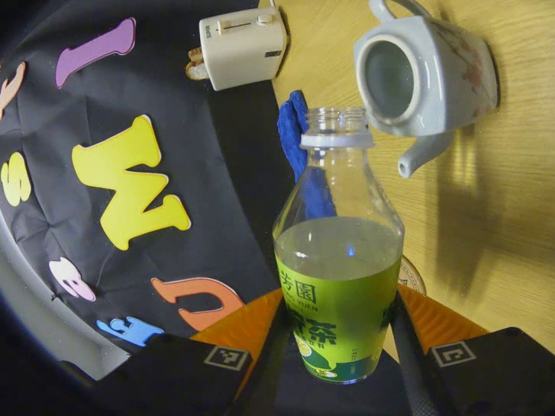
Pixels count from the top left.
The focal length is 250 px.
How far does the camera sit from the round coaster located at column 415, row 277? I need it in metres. approx. 0.241 m
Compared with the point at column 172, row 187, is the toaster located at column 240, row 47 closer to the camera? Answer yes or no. yes
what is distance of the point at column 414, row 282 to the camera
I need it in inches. approx. 9.6 in
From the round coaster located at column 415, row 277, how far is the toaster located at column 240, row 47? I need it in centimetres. approx. 45.3 cm
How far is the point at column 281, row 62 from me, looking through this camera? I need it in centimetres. approx. 40.7 cm
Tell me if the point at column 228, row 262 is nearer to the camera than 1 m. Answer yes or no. yes
